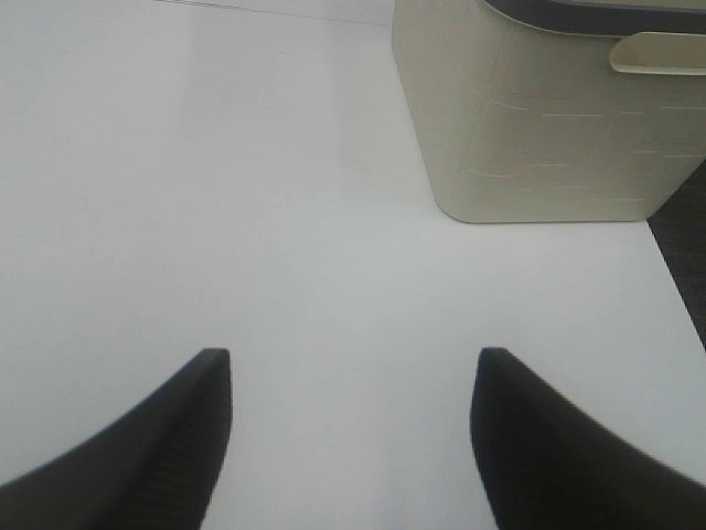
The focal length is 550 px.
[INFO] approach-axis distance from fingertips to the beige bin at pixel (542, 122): 290 mm
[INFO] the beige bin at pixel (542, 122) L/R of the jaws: right
